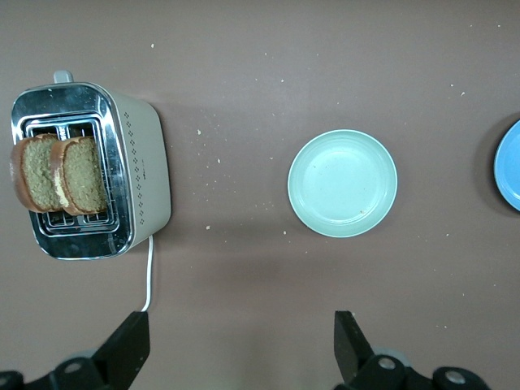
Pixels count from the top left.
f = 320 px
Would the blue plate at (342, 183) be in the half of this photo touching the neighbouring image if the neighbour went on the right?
Yes
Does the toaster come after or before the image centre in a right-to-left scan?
After
